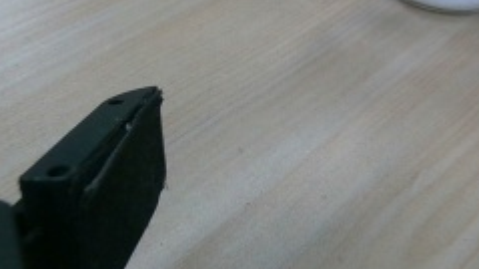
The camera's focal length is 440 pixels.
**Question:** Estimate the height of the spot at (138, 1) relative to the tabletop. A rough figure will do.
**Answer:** It's 0 mm up.

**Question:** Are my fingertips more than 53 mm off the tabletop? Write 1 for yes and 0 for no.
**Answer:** 0

